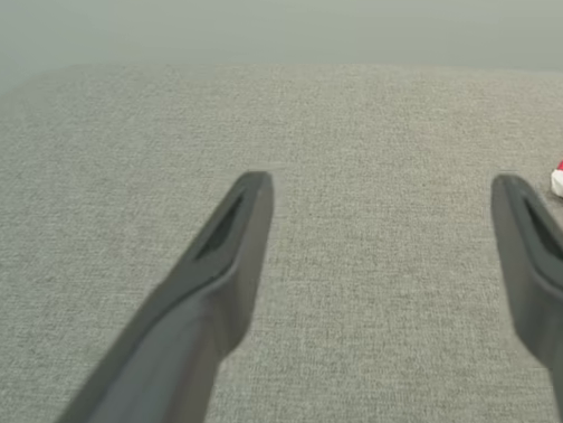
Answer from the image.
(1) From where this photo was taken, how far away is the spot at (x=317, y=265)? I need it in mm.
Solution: 267 mm.
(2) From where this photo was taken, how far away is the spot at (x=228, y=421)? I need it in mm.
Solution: 216 mm.
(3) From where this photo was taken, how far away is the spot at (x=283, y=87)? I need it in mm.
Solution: 432 mm.
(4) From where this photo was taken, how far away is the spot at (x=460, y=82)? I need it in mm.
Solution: 433 mm.
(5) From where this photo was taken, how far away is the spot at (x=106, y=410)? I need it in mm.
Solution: 68 mm.
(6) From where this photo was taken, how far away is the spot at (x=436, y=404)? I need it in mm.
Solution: 210 mm.
